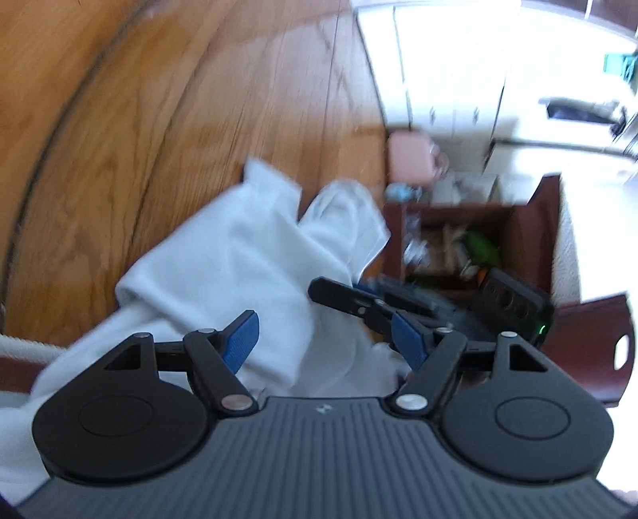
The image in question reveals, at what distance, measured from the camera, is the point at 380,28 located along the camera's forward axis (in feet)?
2.728

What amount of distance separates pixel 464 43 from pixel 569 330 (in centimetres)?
114.3

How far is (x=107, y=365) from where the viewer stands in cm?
7.0

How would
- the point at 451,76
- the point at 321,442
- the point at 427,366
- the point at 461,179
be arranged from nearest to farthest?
the point at 321,442, the point at 427,366, the point at 451,76, the point at 461,179

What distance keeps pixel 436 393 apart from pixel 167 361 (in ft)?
0.271

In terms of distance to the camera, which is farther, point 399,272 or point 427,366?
point 399,272

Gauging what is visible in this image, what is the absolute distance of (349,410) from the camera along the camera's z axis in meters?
0.062

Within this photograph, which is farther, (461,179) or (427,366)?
(461,179)

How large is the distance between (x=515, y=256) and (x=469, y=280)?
254mm

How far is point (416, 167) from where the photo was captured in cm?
133.9

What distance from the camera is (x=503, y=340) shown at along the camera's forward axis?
0.274ft

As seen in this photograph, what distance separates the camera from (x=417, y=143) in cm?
138.3

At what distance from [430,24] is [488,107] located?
54.5cm

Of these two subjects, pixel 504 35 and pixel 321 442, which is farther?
pixel 504 35

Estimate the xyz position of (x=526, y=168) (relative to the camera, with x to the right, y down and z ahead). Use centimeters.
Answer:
(123.9, -52.6, 148.3)

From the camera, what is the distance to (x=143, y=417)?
0.174 feet

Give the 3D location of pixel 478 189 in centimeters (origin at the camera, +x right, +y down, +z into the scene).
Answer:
(85.8, -35.8, 148.9)

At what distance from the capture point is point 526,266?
1047mm

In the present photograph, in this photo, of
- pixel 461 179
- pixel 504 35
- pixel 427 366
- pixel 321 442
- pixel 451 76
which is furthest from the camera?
pixel 461 179

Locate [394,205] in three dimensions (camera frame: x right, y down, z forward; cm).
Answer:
(30.1, -20.8, 124.6)

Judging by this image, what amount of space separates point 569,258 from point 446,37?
1015 mm

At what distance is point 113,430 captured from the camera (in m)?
0.047

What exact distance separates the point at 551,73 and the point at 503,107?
327 millimetres
